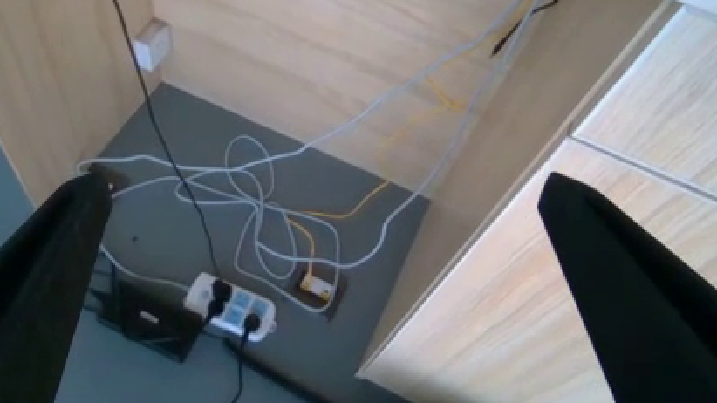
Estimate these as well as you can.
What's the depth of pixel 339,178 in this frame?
About 50.0 in.
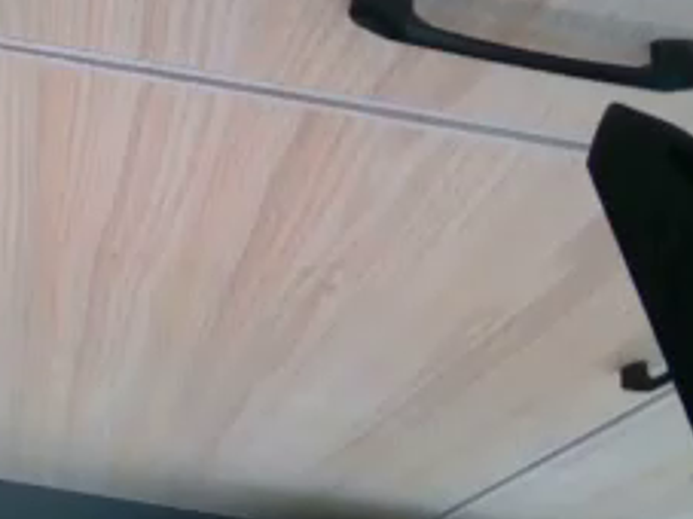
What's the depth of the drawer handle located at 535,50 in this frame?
About 15.0 in.
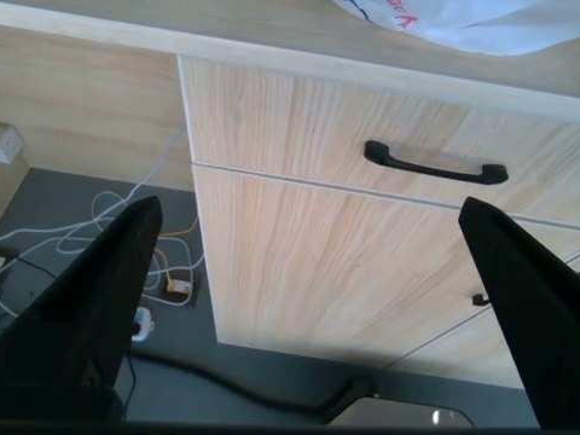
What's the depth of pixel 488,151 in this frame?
About 13.7 in.
